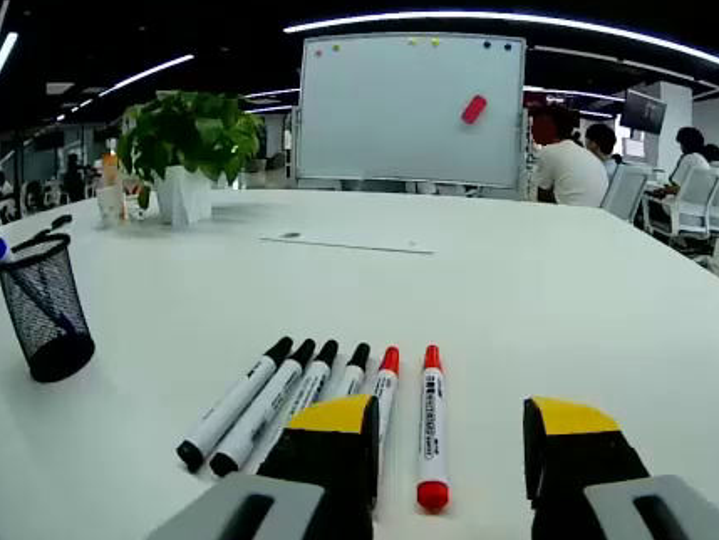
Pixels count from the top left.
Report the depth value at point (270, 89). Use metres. 4.597 m
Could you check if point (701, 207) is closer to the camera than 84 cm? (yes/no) no
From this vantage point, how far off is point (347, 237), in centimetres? 59.4 cm
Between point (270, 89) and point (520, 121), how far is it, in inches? 176.7 in
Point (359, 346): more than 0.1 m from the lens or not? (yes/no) yes
